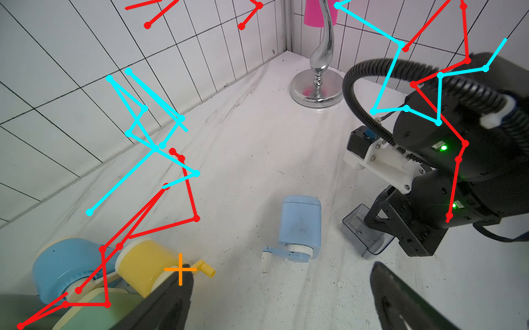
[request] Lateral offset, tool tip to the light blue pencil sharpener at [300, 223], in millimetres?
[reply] Approximately 32 mm to the right.
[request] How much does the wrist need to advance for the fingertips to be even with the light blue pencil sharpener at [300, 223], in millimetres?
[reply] Approximately 111 mm.
